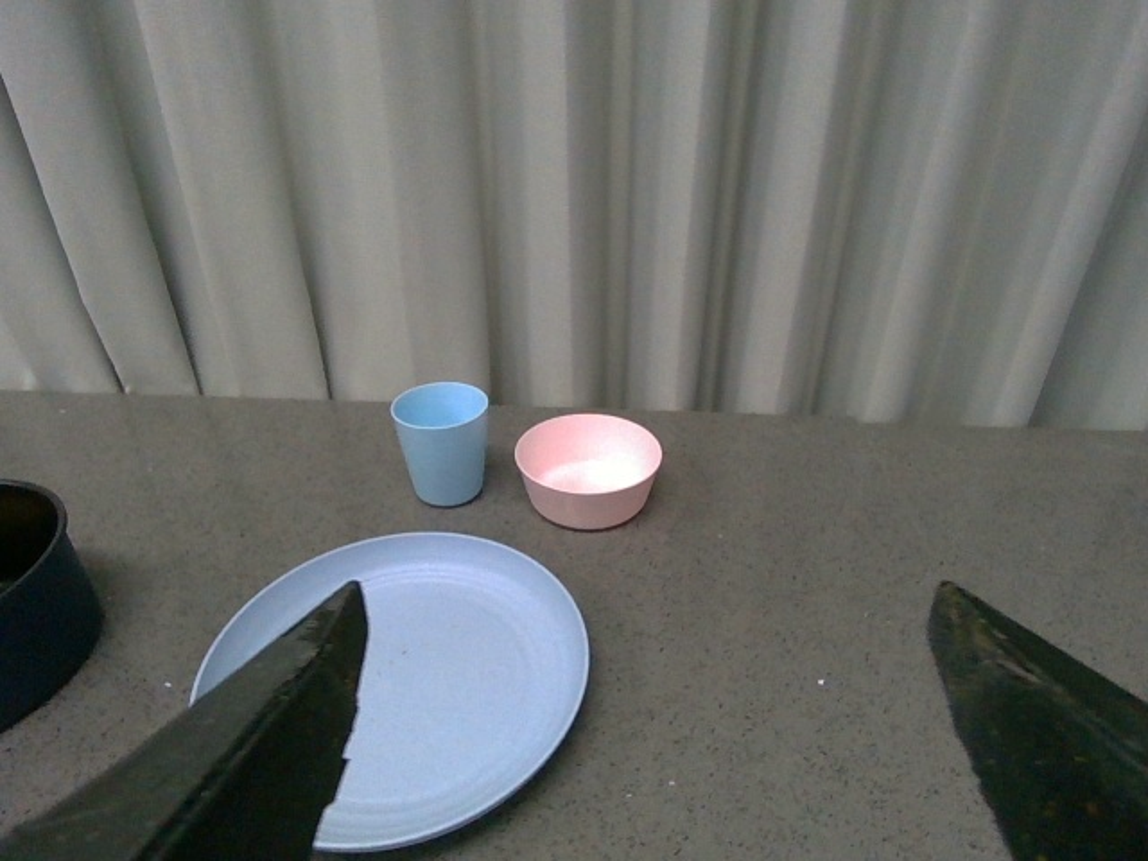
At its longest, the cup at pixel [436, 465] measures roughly 0.104 m.
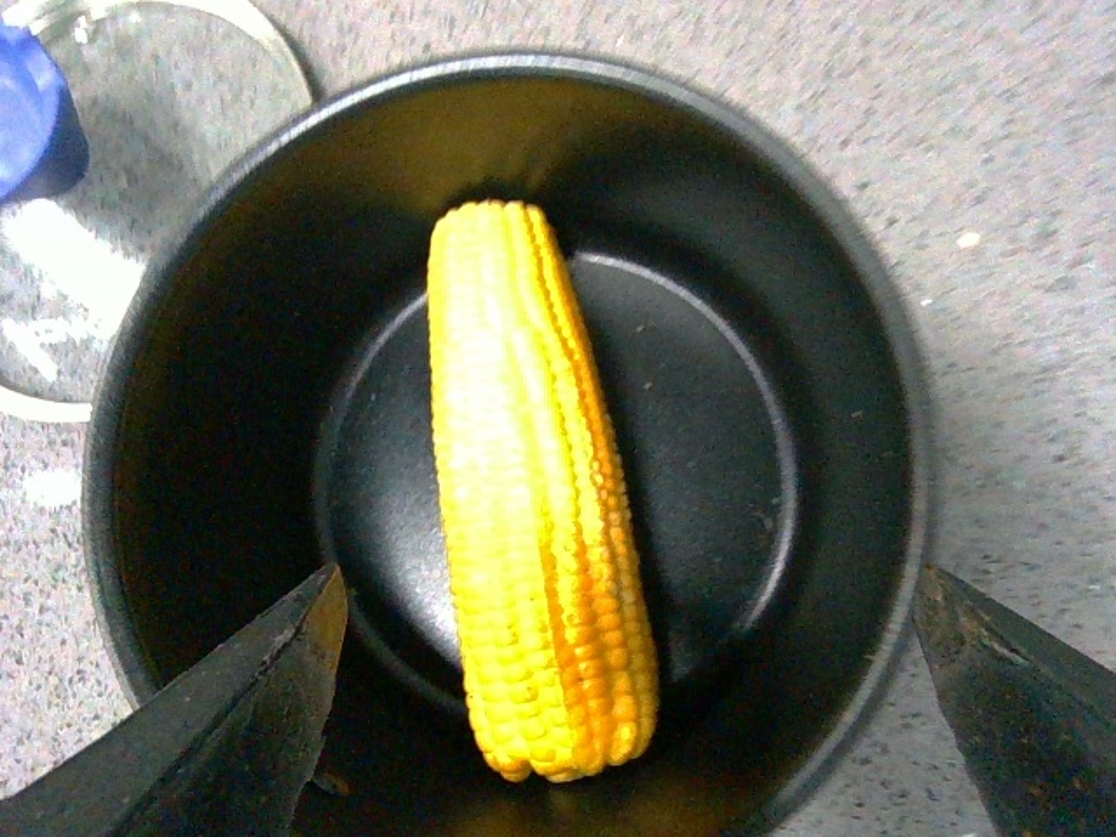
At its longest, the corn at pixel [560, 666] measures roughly 0.152 m.
